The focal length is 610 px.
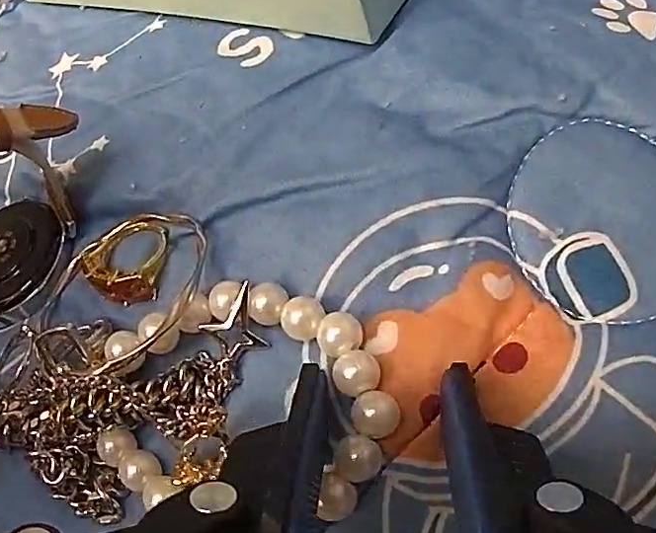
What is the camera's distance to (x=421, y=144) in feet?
0.485

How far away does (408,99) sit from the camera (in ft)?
0.511

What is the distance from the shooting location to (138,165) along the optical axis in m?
0.169

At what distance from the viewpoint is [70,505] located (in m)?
0.125

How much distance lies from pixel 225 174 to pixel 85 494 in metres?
0.089

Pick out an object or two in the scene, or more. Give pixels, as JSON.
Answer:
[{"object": "pearl bracelet", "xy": [344, 368]}, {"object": "silver chain", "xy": [77, 427]}, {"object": "gold ring", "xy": [122, 265]}]

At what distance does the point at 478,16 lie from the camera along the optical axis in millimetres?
164

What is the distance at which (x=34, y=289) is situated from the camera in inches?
6.20

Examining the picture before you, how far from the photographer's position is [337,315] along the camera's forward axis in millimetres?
129

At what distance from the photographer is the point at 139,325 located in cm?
14.2

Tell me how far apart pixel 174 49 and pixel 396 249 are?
11.2cm

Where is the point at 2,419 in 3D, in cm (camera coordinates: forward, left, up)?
(13.8, 8.5, -4.1)

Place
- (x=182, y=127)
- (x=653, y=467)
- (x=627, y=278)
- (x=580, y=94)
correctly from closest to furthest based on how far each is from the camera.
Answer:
1. (x=653, y=467)
2. (x=627, y=278)
3. (x=580, y=94)
4. (x=182, y=127)

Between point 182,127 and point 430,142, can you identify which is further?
point 182,127

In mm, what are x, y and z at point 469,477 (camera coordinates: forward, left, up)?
(85, -21, -32)

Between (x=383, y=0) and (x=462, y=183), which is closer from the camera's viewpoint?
(x=462, y=183)

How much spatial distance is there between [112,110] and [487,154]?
11.9 centimetres

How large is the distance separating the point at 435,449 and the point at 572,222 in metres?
0.060
